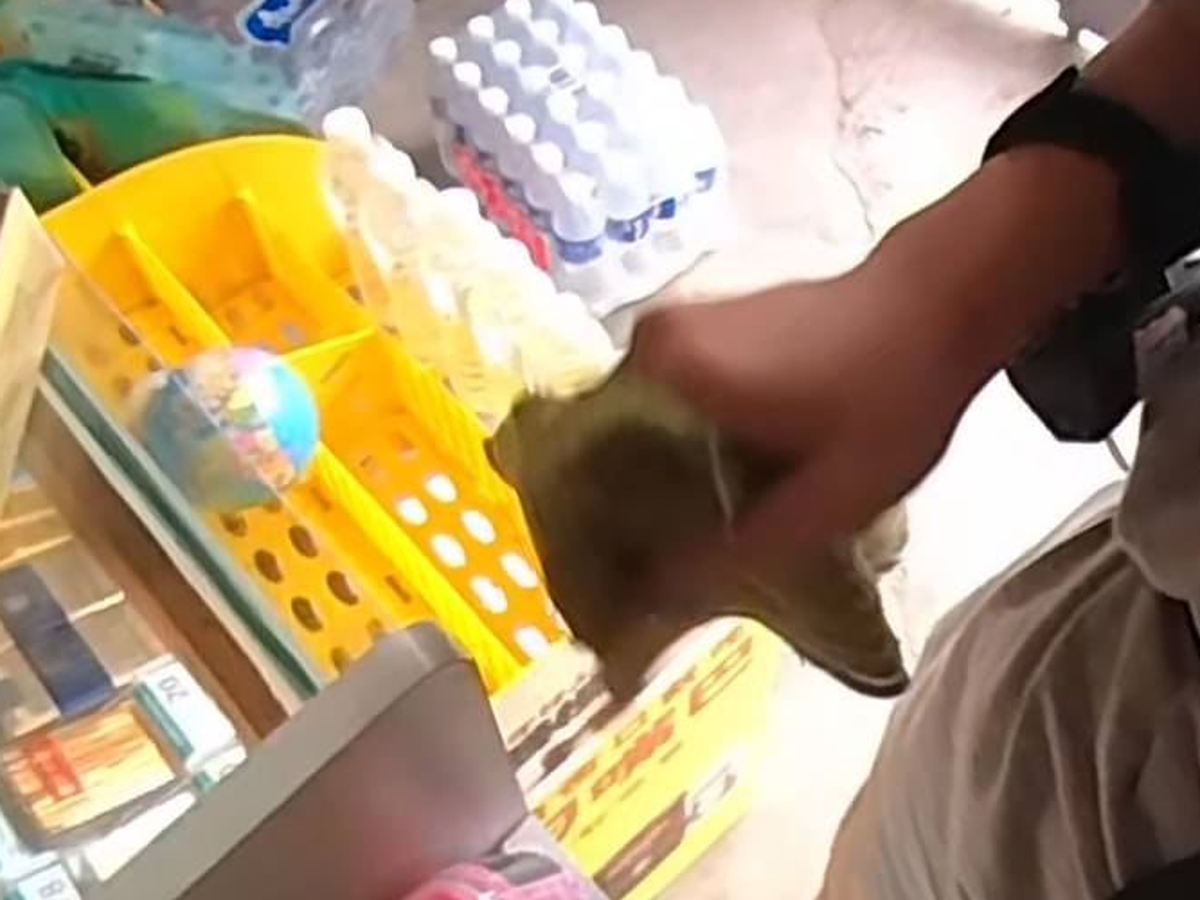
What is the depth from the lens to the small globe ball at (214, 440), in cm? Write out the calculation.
Opposite edges: (131, 428), (321, 428)
True size across the view ≈ 11.5 cm
Size in the image = 321 − 131 = 190 px
Focal length ≈ 1260 px
Distance = focal length × true size ÷ size in the image = 1260 × 11.5 ÷ 190 = 76.3 cm
